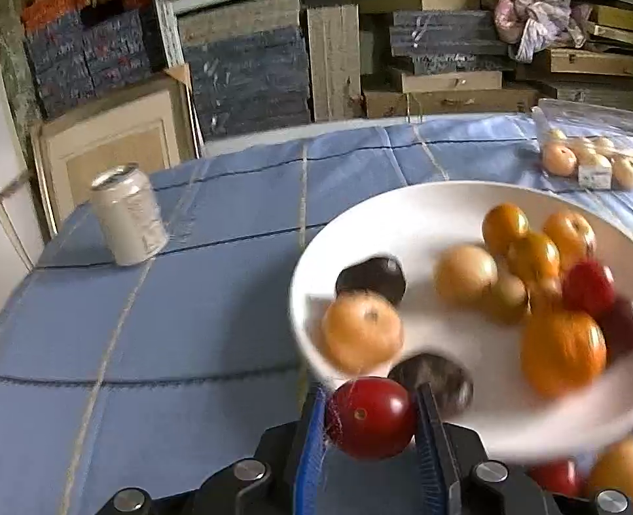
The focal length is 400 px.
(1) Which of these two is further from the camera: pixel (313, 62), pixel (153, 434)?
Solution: pixel (313, 62)
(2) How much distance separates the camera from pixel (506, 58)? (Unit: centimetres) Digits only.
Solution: 114.2
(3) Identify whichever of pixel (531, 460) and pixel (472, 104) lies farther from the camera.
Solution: pixel (472, 104)
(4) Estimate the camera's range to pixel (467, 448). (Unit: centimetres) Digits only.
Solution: 8.3
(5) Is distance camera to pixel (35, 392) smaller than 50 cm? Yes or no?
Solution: yes
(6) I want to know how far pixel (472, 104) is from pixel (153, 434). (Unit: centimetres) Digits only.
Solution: 133.6
